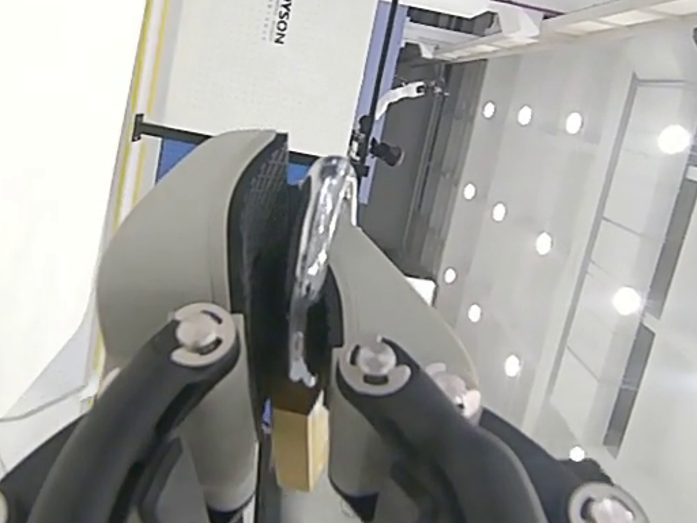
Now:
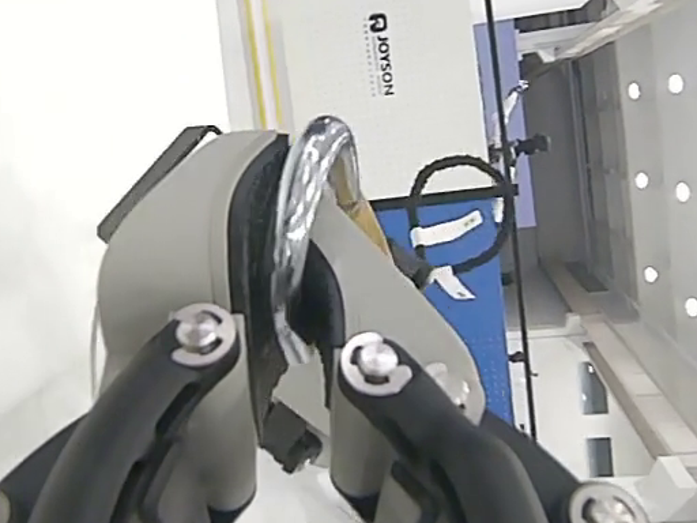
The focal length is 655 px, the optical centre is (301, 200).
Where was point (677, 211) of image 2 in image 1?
[488, 227]
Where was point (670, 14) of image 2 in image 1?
[541, 52]
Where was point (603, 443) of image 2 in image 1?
hidden
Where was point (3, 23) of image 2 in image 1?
out of view
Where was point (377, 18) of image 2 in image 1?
out of view
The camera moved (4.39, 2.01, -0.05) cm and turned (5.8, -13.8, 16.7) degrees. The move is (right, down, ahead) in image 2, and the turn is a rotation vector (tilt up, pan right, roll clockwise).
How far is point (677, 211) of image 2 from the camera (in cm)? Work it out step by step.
In image 1: (488, 227)
Lens distortion: small
Corrected for the turn = (488, 227) rotated by (-5.8, 13.8, -16.7) degrees = (685, 214)
Disparity in x = 685 − 677 = 8 px, too small to triangulate
Depth by eye ≈ 646.8 cm
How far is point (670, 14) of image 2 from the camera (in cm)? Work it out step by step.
In image 1: (541, 52)
Lens distortion: too large to triangulate
Depth by eye ≈ 634.4 cm
